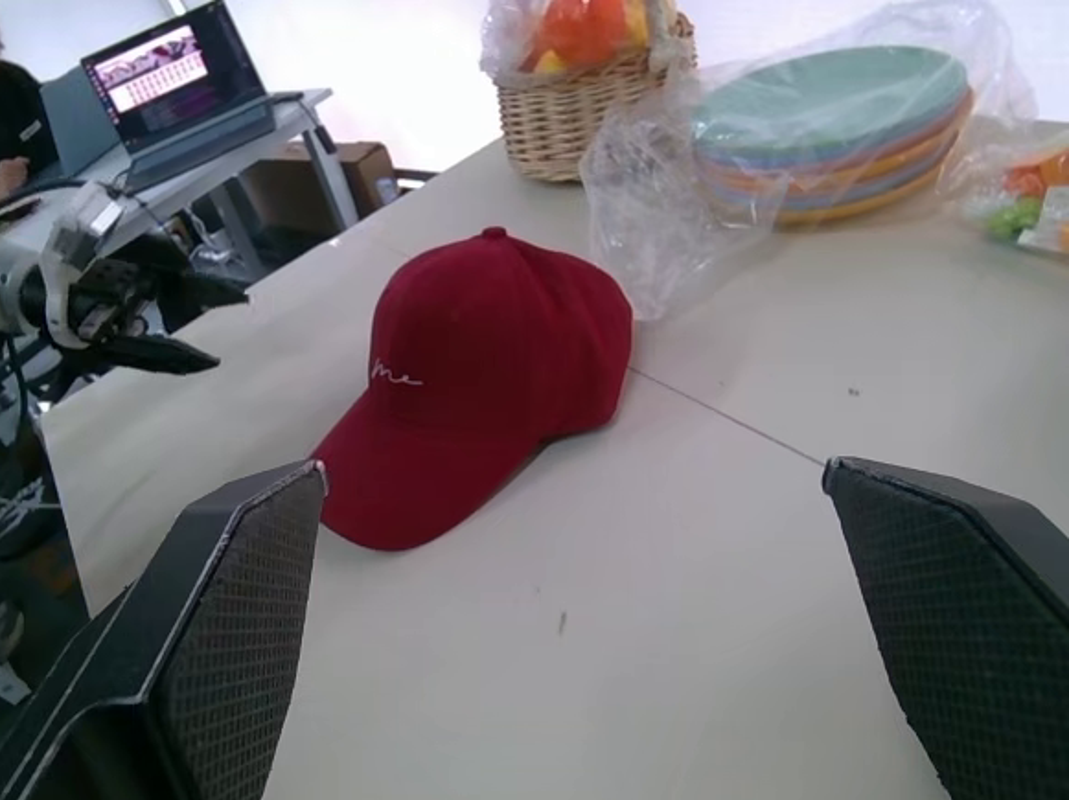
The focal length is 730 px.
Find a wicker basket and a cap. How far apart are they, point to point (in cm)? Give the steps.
Wicker basket: at (551, 120), depth ≈ 69.3 cm
Cap: at (503, 335), depth ≈ 44.1 cm
Gap across the image ≈ 24.5 cm
Depth gap = 69.3 - 44.1 = 25.2 cm
Total distance = √(gap across the image² + depth gap²) = √(24.5² + 25.2²) = 35.1 cm
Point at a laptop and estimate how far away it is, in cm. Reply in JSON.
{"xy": [179, 91], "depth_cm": 155.3}
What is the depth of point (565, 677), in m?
0.34
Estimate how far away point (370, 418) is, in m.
0.50
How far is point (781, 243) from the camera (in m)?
0.56
